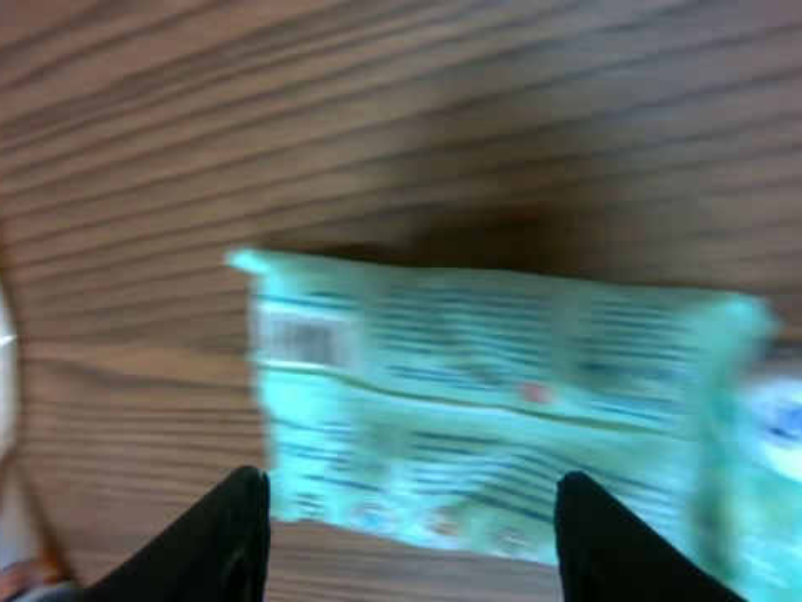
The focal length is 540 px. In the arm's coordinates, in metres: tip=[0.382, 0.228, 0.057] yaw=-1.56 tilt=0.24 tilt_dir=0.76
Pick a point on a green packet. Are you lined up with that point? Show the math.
Green packet: pixel (461, 383)
Going straight down, the gripper lands at: (453, 400)
Gap right in the image ≈ 0.002 m
Gap up in the image ≈ 0.004 m
Image right, in the arm's axes = (cos(yaw), sin(yaw)) = (cos(-1.56), sin(-1.56)) = (0.011, -1.000)
Image up, in the arm's axes = (-sin(yaw), cos(yaw)) = (1.000, 0.011)
Move = gap right · image right + gap up · image up = 0.002 · (0.011, -1.000) + 0.004 · (1.000, 0.011) = (0.004, -0.002) m
New position = tip + move = (0.382, 0.228) + (0.004, -0.002) = (0.386, 0.226) m
Length of the move = √(0.004² + (-0.002)²) = 0.004 m
Lined up (within 0.02 m)? 0.004 < 0.02, so yes
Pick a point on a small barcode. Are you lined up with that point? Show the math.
Small barcode: pixel (303, 340)
Going straight down, the gripper lands at: (453, 400)
Gap right in the image ≈ -0.039 m
Gap up in the image ≈ 0.011 m
Image right, in the arm's axes = (cos(yaw), sin(yaw)) = (cos(-1.56), sin(-1.56)) = (0.011, -1.000)
Image up, in the arm's axes = (-sin(yaw), cos(yaw)) = (1.000, 0.011)
Move = gap right · image right + gap up · image up = -0.039 · (0.011, -1.000) + 0.011 · (1.000, 0.011) = (0.011, 0.039) m
New position = tip + move = (0.382, 0.228) + (0.011, 0.039) = (0.393, 0.267) m
Length of the move = √(0.011² + 0.039²) = 0.041 m
Lined up (within 0.02 m)? 0.041 ≥ 0.02, so no
